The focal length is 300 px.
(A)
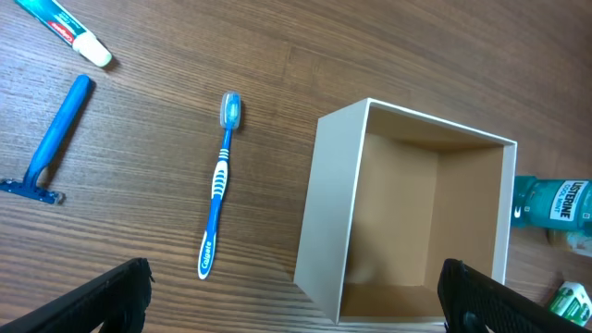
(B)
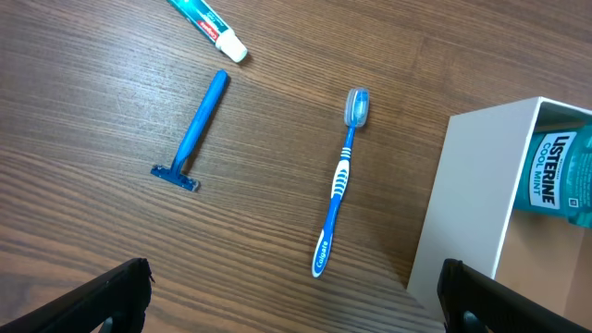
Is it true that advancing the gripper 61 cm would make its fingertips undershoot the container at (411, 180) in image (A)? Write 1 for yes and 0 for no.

0

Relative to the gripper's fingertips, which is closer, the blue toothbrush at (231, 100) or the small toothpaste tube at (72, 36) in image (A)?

blue toothbrush

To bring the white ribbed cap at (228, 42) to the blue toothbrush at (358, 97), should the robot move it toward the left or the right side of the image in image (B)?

right

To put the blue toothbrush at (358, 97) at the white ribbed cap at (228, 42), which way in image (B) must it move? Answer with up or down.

up

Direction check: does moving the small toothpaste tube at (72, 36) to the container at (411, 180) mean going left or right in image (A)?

right

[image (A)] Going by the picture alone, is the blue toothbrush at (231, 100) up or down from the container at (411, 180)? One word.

up

